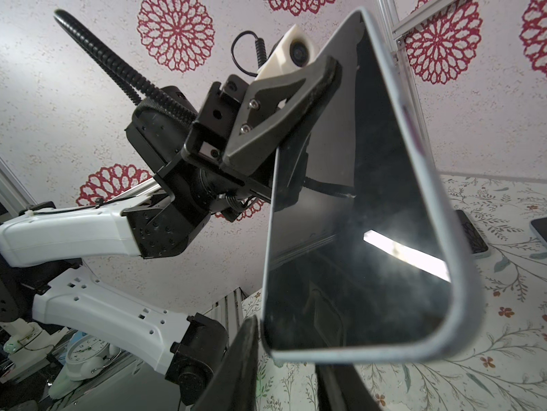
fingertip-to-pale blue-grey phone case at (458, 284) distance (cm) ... 7
